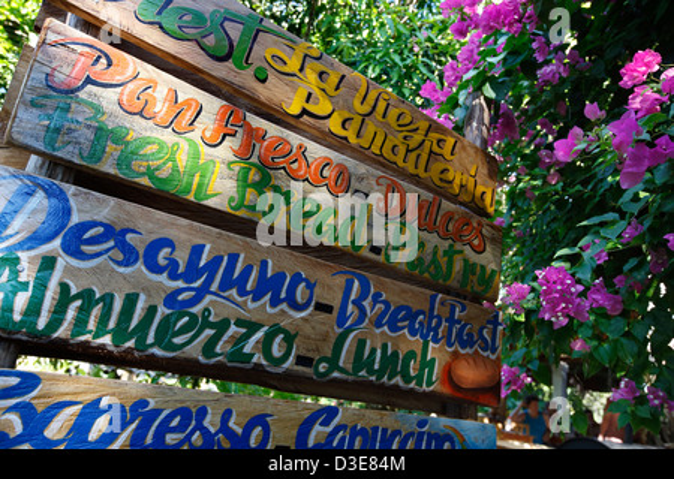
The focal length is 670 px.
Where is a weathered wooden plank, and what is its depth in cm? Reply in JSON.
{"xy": [240, 166], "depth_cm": 127.5}
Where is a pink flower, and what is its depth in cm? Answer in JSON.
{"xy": [560, 297], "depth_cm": 158.0}
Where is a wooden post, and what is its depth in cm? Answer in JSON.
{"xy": [481, 141], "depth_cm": 174.2}
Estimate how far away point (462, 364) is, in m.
1.531
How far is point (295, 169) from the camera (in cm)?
134.3
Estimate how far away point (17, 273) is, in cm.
103.9
